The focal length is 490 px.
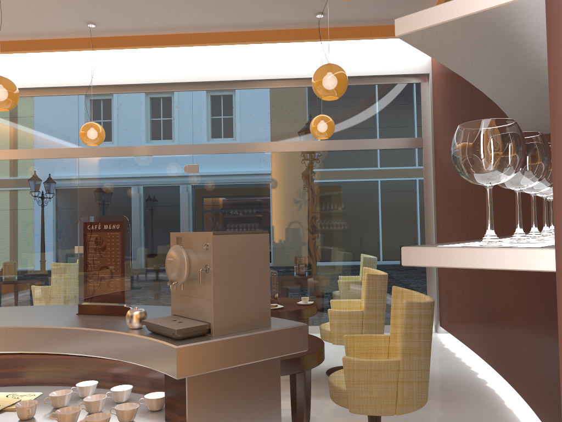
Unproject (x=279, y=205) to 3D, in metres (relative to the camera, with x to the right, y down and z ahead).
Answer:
(-0.02, -0.08, 6.73)

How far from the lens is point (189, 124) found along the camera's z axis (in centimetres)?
684

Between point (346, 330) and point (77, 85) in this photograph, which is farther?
point (77, 85)

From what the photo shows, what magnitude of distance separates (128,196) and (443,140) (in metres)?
4.30

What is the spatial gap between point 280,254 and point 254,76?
247 cm

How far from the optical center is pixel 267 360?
1755 mm

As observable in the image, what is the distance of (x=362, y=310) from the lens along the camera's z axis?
4483 millimetres

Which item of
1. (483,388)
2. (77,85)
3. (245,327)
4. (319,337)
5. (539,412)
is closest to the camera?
(245,327)

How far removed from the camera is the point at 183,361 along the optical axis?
4.83 feet

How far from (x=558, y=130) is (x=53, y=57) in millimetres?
7304

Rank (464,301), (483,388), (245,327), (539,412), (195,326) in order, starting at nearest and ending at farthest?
(195,326)
(245,327)
(539,412)
(483,388)
(464,301)

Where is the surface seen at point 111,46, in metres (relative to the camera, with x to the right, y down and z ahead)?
(-2.23, -2.16, 6.39)

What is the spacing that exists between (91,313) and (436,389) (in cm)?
331

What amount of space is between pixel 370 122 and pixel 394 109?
376mm

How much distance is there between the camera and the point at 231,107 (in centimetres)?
682

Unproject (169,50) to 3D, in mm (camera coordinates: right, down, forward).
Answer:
(-1508, -2171, 6604)

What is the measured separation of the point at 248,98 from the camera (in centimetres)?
681

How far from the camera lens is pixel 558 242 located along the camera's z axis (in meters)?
0.72

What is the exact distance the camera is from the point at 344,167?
22.0 ft

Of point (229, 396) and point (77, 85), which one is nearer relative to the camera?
point (229, 396)

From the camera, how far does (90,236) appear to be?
2.08 metres

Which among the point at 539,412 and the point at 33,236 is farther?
the point at 33,236

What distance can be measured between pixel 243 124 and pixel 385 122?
196 centimetres
